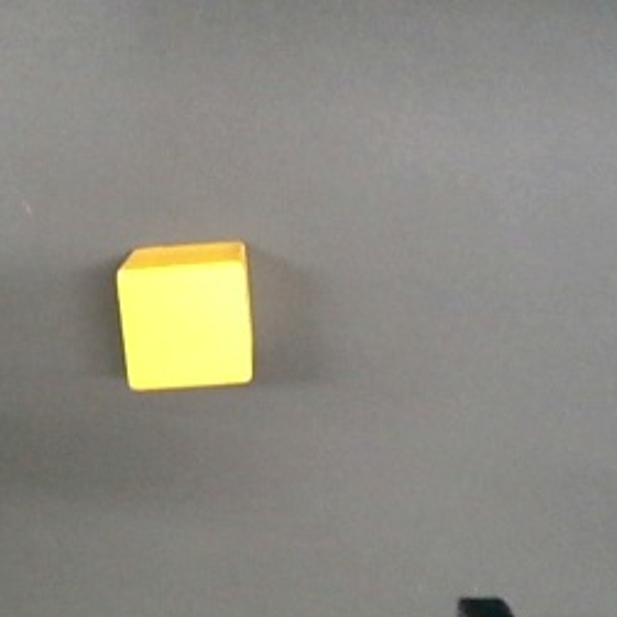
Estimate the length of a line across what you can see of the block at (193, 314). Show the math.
True size ≈ 5.0 cm
Edges: (122, 320), (249, 311)
Apparent size = sqrt((249 - 122)^2 + (320 - 311)^2) = 127 px
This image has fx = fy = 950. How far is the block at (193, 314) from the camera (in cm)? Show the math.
Depth = focal length * true size / apparent size = 950 * 5.0 / 127 = 37.4 cm
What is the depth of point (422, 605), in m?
0.451
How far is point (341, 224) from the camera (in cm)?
41.4
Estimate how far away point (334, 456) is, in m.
0.436
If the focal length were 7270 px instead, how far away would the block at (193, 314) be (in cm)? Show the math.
Depth = focal length * true size / apparent size = 7270 * 5.0 / 127 = 286.2 cm
